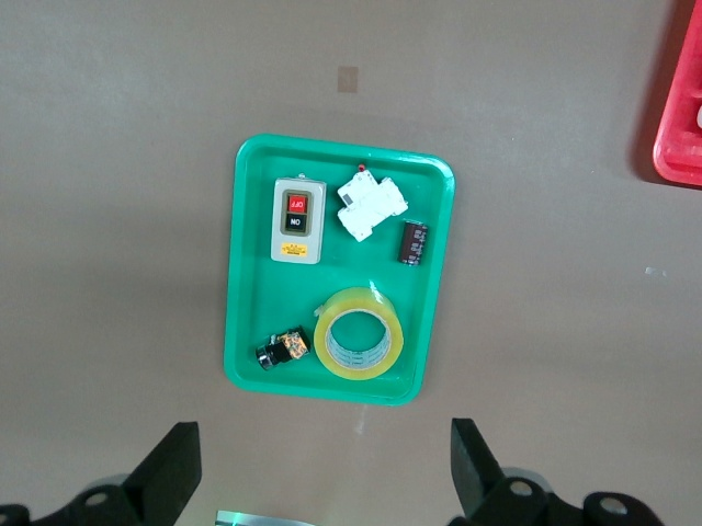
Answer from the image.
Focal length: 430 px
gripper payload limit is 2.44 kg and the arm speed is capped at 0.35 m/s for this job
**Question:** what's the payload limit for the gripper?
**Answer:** 2.44 kg

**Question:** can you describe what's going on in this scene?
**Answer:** a green tray sits on a plain grayish-brown surface, holding a roll of clear yellowish tape, a gray box with red and black buttons, a white plastic part, a dark cylinder and a small black component. part of a red or pink tray shows at the right edge, and two dark gripper fingers poke in from the bottom.

**Question:** What's the front-to-back distance from the point at (132, 71) to the point at (188, 353), relative to the camera?
**Answer:** 8.3 cm.

**Question:** Is it the case that the point at (223, 342) is closer to the camera than the point at (372, 23)?
**Answer:** Nope

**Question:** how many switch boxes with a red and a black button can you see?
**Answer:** there's just one.

**Question:** Work out how far the tape at (360, 346) is from the camera's viewpoint.
**Answer:** 58.5 cm from the camera.

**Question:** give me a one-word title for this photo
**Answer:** workbench

